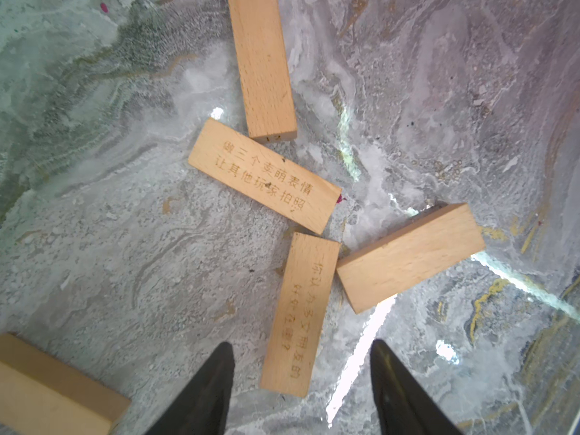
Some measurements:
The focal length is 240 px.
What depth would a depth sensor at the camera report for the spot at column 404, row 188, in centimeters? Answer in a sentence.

The depth is 14 cm.

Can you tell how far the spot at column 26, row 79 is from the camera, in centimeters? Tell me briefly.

14 cm or so.

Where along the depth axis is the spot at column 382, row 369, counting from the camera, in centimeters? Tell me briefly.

Roughly 8 cm from the viewpoint.

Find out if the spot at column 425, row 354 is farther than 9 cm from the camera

yes

